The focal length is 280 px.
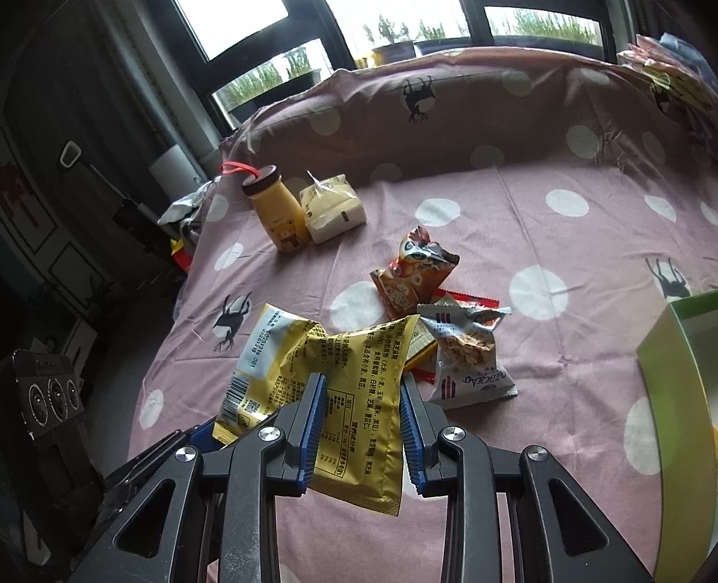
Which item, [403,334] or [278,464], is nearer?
[278,464]

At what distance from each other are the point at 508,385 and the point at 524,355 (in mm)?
33

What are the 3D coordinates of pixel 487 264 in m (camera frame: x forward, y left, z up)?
(0.296, -0.145, 0.032)

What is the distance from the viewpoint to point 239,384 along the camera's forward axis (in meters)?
0.143

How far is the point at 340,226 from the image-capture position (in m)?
0.419

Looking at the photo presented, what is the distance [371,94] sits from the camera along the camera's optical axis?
0.461 meters

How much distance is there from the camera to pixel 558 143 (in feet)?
1.215

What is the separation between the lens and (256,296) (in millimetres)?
401

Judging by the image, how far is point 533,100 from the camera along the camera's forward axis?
1.201 ft

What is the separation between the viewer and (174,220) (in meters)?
0.687

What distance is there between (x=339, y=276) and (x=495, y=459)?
31.7 centimetres

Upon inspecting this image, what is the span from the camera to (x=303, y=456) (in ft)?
0.229

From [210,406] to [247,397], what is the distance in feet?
0.694

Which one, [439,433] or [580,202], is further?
[580,202]

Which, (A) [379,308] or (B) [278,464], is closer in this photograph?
(B) [278,464]

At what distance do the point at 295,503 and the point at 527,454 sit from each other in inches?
8.50

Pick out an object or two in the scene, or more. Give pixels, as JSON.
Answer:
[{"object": "green box", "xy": [675, 407]}]

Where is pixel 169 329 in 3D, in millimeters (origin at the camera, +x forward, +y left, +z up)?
(1206, 971, -180)
